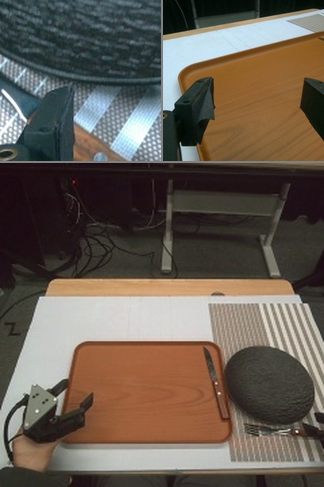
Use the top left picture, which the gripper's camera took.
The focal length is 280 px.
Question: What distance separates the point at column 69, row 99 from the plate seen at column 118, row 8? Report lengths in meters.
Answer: 0.08 m

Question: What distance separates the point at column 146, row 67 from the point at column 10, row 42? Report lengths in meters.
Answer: 0.06 m

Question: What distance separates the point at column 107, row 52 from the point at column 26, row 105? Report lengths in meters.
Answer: 0.05 m

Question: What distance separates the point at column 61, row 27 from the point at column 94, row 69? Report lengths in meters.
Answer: 0.03 m

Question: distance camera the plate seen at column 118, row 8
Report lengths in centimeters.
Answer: 15 cm

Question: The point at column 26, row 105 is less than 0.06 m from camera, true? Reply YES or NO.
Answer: NO

